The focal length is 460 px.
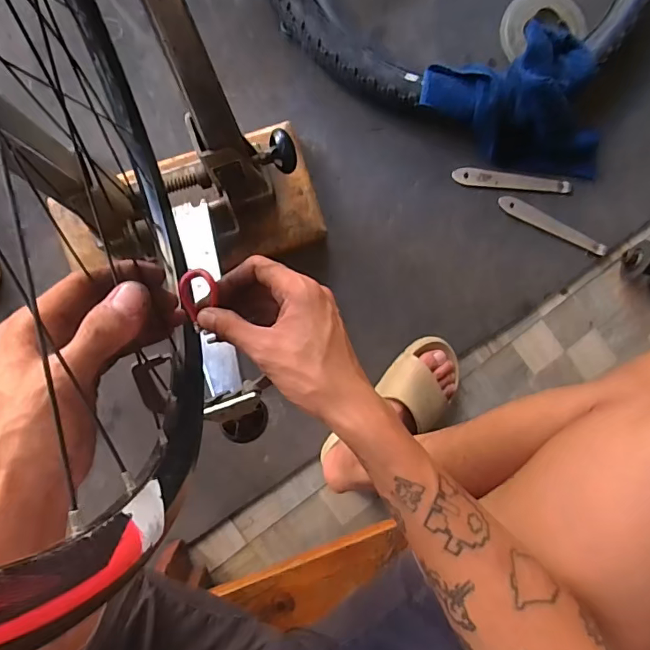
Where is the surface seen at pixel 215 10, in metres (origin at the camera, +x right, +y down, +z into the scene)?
(-0.176, -0.507, 0.737)

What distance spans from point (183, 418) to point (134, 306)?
0.294 ft

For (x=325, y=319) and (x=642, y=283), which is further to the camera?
(x=642, y=283)

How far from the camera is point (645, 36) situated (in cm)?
78.3

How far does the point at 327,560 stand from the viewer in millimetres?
518

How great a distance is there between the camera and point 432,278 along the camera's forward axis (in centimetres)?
74.4

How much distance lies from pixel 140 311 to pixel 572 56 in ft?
2.591

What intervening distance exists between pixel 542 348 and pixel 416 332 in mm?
221

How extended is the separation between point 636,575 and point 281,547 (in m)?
0.547

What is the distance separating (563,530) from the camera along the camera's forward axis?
0.341 metres

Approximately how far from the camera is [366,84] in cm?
70.0

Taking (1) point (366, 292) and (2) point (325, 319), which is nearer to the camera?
(2) point (325, 319)

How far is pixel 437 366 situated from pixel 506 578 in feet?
1.424

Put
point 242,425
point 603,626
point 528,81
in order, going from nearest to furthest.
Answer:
point 603,626
point 242,425
point 528,81

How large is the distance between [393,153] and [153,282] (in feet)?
1.841

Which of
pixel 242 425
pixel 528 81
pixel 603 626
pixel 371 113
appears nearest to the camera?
pixel 603 626

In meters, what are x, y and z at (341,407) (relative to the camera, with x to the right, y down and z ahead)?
(0.011, 0.057, 0.313)

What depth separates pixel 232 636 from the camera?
42.6cm

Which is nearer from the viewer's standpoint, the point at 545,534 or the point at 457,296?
the point at 545,534

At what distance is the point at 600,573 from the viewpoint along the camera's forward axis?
318mm

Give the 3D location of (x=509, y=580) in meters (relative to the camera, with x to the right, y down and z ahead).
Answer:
(0.119, 0.165, 0.295)

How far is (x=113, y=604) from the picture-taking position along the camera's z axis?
1.218ft

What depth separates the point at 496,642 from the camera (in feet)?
0.953
